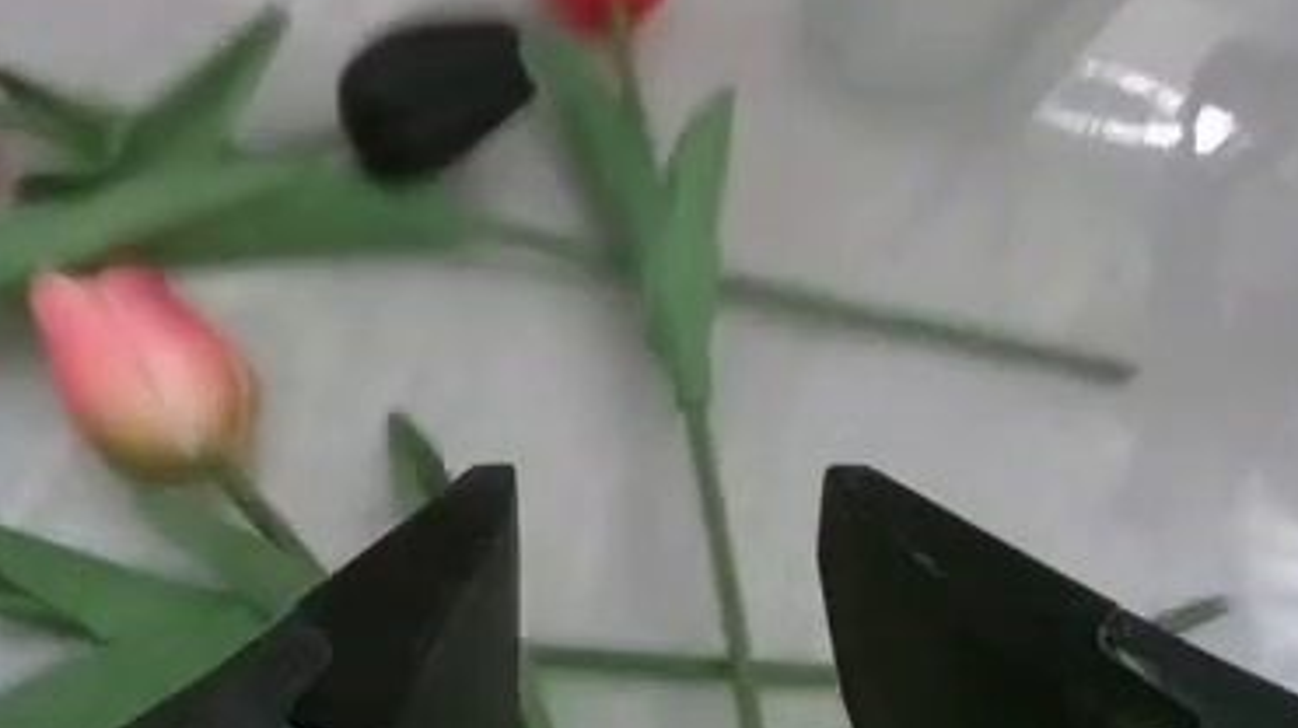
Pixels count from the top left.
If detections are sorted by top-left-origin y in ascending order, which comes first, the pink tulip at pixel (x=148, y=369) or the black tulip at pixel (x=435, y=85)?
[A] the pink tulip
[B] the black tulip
B
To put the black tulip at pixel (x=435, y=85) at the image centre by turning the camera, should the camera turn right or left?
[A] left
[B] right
A
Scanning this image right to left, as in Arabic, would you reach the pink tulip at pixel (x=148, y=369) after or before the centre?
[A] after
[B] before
A
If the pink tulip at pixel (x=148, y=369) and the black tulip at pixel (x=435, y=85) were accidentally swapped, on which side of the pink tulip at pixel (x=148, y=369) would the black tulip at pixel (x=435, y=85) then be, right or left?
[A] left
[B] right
A
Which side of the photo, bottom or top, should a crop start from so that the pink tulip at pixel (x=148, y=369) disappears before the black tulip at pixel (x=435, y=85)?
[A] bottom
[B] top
A
